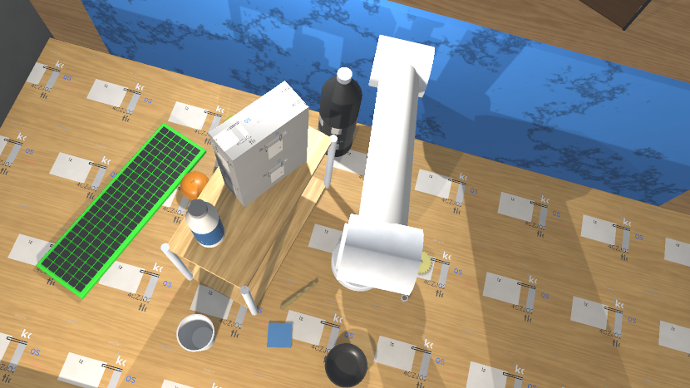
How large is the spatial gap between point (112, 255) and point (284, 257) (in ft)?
1.257

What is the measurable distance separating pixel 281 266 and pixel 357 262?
0.527 metres

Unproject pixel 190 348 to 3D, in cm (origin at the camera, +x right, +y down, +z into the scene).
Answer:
(-31.6, 31.7, 115.3)

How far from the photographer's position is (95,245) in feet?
4.153

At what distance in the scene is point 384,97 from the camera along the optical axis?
3.380ft

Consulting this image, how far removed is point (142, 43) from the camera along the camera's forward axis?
171.6 cm

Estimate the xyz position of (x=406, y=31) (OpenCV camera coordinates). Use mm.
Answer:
(145, -385, 1346)

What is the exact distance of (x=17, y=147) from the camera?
4.424 feet

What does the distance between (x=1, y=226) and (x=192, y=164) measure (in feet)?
1.457

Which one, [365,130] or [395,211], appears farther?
[365,130]

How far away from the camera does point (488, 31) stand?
1.286m

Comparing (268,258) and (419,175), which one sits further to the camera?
(419,175)

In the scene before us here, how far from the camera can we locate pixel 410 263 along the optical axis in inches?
31.64

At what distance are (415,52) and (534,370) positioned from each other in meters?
0.750

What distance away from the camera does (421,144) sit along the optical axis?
56.66 inches

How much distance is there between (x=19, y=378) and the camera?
3.852 feet

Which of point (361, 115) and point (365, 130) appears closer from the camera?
point (365, 130)

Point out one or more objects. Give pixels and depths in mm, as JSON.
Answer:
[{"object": "cup", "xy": [195, 333], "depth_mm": 1230}, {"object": "keyboard", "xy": [120, 211], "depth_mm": 1298}, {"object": "bowl", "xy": [346, 365], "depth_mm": 1232}, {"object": "bottle", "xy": [204, 223], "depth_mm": 930}]
